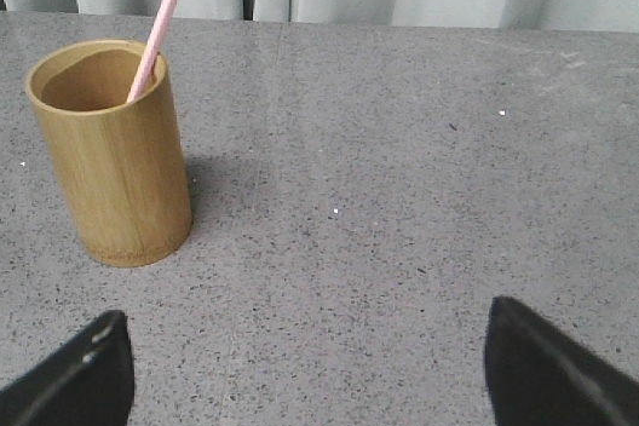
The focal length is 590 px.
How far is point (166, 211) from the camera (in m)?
0.386
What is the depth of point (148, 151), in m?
0.347
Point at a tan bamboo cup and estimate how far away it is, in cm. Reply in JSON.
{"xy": [116, 151], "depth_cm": 33.5}
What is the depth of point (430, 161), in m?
0.497
